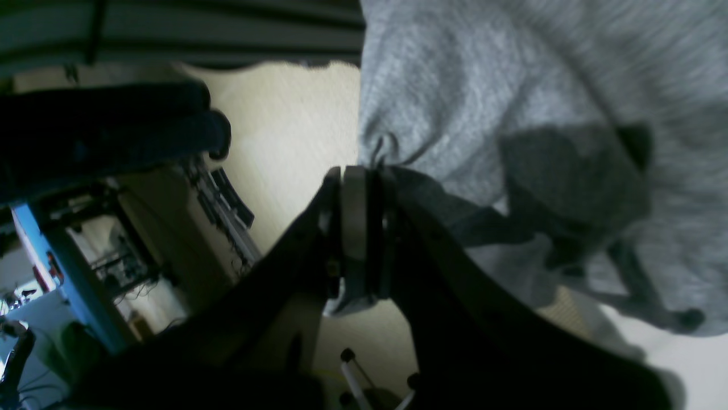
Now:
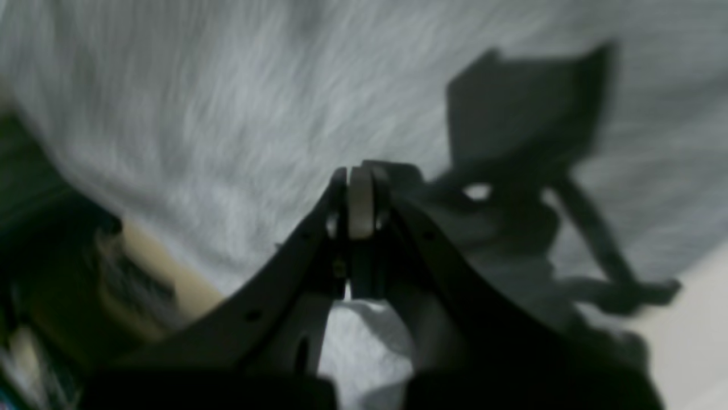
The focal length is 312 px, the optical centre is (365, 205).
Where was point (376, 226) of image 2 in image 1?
on the gripper
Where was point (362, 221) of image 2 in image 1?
moved
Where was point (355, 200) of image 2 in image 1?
on the gripper
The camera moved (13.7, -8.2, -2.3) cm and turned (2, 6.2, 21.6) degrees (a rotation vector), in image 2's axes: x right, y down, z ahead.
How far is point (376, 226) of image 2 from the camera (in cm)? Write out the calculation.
Same point in image 1: it moves with the camera, so can't triangulate
Depth: about 9.3 cm
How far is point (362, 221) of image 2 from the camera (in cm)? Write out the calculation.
Same point in image 1: it moved, so can't triangulate
Depth: about 9.3 cm
